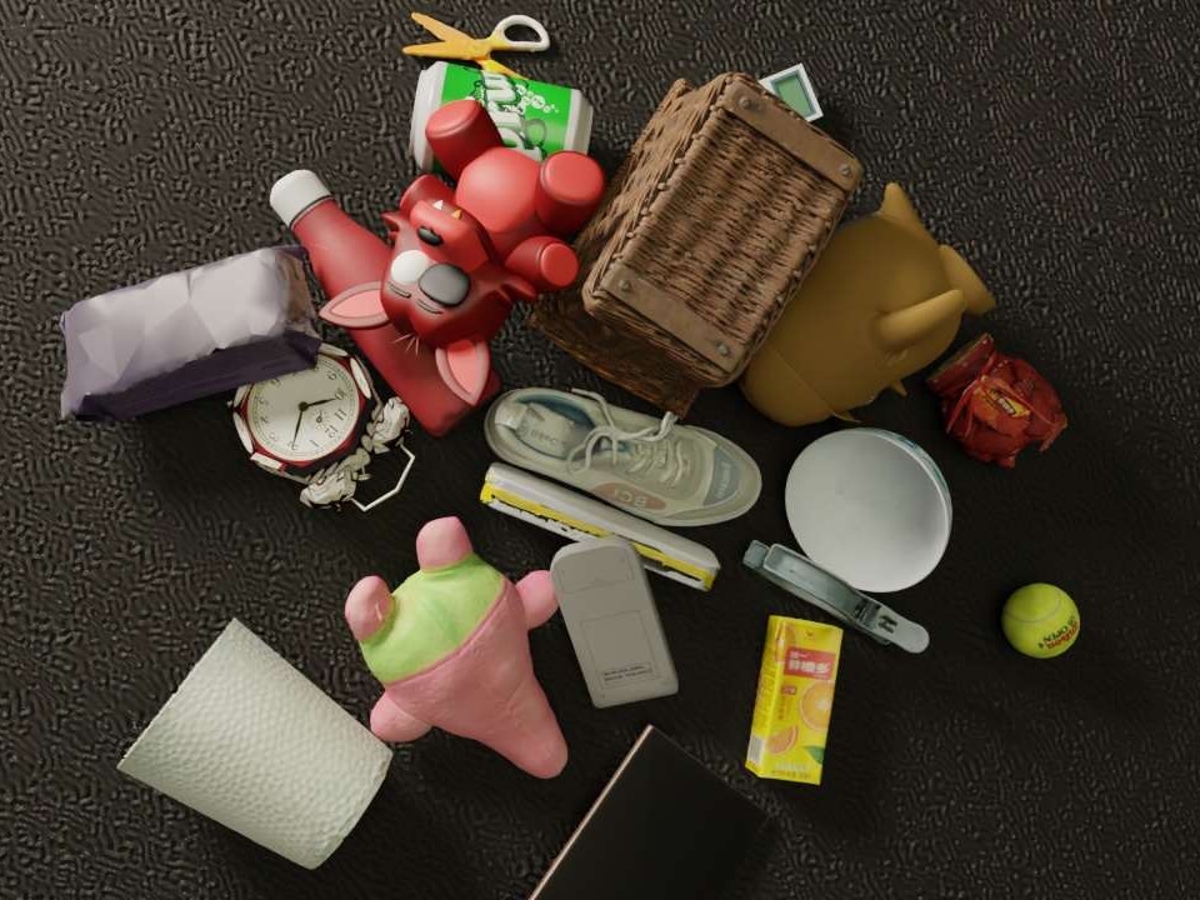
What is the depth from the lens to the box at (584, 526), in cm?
95.4
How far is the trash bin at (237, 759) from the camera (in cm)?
87.3
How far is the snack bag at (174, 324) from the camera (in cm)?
88.0
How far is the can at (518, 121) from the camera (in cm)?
94.3
